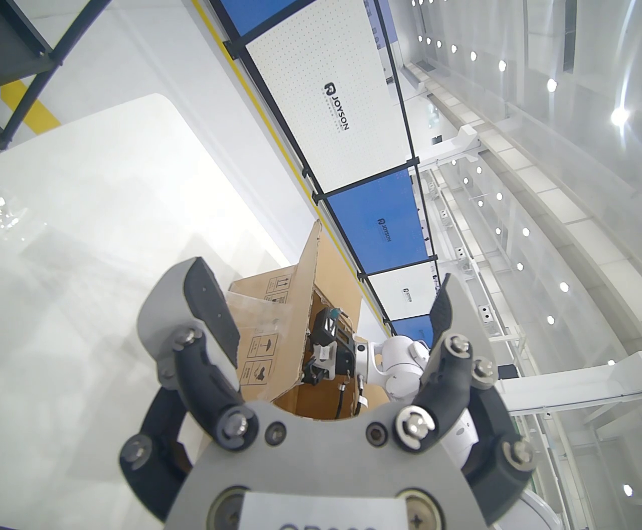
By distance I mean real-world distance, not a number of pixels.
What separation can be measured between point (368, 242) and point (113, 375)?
3.182m

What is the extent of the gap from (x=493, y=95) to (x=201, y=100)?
685.7cm

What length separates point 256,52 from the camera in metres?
1.874

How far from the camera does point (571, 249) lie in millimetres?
4260

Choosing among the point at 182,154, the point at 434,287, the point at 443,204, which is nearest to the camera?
the point at 182,154

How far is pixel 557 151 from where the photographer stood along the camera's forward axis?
13.749 feet

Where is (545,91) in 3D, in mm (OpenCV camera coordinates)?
(4072, -3224, 3972)

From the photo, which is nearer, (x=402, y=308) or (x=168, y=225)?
(x=168, y=225)

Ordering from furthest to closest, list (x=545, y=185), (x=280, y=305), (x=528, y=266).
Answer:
(x=528, y=266) → (x=545, y=185) → (x=280, y=305)

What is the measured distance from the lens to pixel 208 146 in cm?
146.5

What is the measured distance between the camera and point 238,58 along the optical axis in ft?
6.429

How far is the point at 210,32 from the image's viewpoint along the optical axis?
171.5 centimetres

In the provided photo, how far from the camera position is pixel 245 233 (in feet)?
1.903

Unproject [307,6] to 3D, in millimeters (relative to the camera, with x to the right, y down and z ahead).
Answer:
(-133, -1900, 1629)

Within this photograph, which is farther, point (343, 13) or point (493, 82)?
point (493, 82)

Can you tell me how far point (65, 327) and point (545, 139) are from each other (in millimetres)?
6758

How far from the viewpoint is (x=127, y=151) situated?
36.0cm

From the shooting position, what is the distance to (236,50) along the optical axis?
1881mm

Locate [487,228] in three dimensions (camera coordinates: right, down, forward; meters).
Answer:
(4.423, -1.038, 6.407)

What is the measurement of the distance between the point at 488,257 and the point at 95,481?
7570mm

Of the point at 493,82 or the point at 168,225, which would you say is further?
the point at 493,82

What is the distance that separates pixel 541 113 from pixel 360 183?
181.72 inches

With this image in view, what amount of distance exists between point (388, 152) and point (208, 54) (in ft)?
5.681
